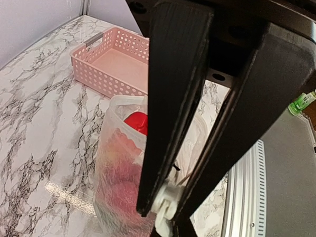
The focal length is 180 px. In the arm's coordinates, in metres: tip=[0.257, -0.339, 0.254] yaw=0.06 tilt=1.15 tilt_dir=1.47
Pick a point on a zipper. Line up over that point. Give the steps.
Zipper: pixel (168, 208)
Spot straight below the gripper: (173, 206)
Gap right in the image ≈ -0.012 m
Gap up in the image ≈ -0.006 m
Image right, in the arm's axes = (cos(yaw), sin(yaw)) = (cos(0.06), sin(0.06)) = (0.998, 0.060)
Image up, in the arm's axes = (-sin(yaw), cos(yaw)) = (-0.060, 0.998)
Move = gap right × image right + gap up × image up = -0.012 × (0.998, 0.060) + (-0.006) × (-0.060, 0.998) = (-0.012, -0.007) m
Goal = tip + move = (0.257, -0.339) + (-0.012, -0.007) = (0.245, -0.346) m
Distance to move = √((-0.012)² + (-0.007)²) = 0.014 m
Lined up before the move (within 0.02 m)? 0.014 < 0.02, so yes
